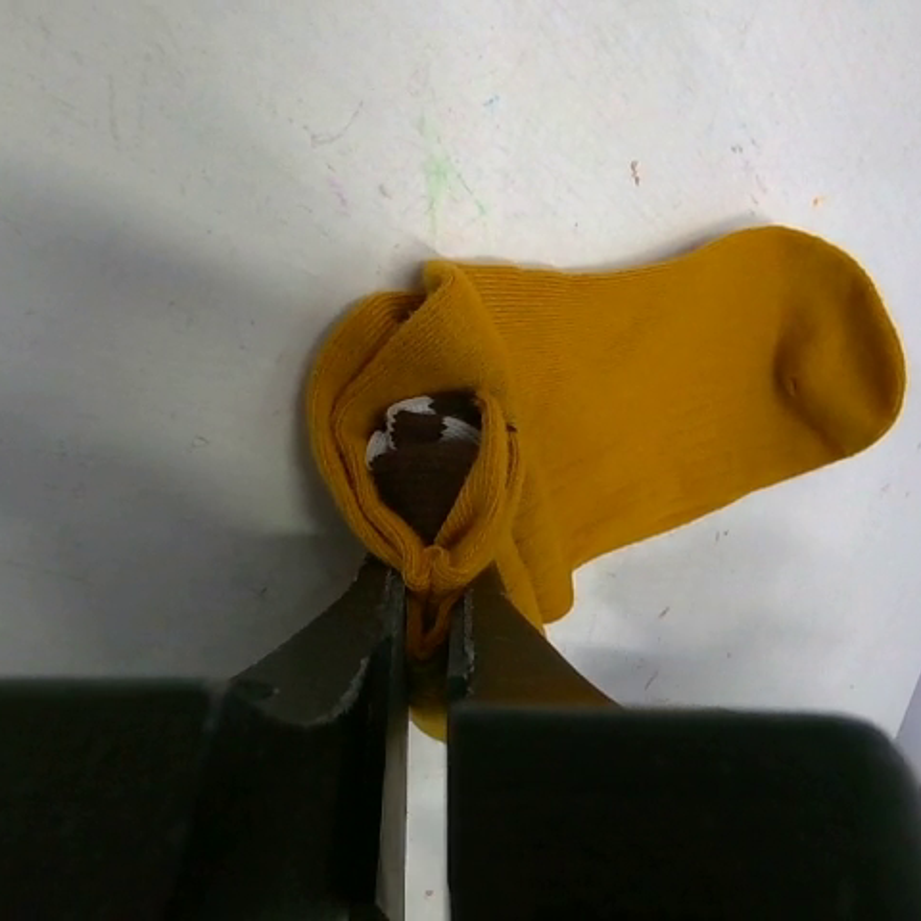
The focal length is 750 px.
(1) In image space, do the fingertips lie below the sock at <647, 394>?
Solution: yes
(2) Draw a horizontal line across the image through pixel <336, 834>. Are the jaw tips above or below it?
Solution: above
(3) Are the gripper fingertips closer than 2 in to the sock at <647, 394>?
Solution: no
